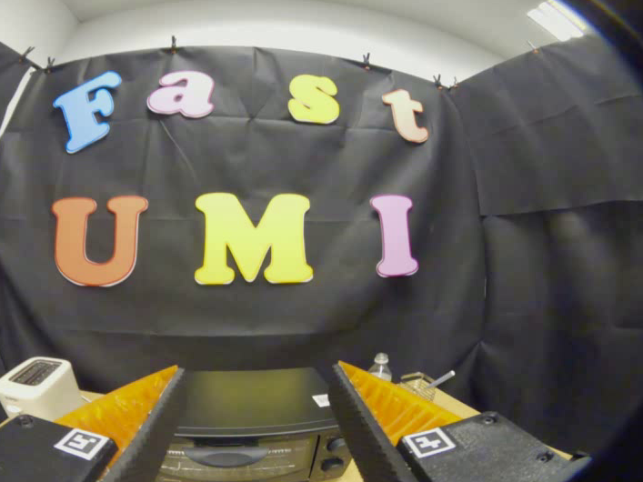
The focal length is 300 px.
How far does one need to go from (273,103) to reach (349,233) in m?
0.56

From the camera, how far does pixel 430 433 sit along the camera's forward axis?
6.9cm

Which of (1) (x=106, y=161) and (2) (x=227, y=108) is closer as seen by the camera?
(1) (x=106, y=161)

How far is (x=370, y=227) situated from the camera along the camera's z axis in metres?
0.92

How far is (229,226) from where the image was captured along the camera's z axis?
0.80 metres

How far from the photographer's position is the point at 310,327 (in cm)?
80.1

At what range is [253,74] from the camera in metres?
0.91

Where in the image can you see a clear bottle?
(380, 367)

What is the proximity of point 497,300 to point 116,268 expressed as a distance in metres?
1.26

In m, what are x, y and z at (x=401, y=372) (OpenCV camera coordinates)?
(0.290, 0.489, 0.885)

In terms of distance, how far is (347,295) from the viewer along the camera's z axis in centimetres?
85.0

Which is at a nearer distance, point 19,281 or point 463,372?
point 19,281

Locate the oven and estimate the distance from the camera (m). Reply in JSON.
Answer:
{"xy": [252, 431], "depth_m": 0.293}

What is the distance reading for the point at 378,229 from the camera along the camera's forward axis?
927mm

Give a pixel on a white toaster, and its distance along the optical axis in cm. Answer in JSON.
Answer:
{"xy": [38, 387], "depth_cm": 26.8}

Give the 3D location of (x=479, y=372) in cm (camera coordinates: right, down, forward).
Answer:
(65.1, 55.0, 93.2)

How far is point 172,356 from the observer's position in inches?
26.24

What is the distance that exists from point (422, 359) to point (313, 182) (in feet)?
2.52

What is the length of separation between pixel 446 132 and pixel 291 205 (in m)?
0.78

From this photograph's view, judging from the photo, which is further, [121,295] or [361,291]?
[361,291]
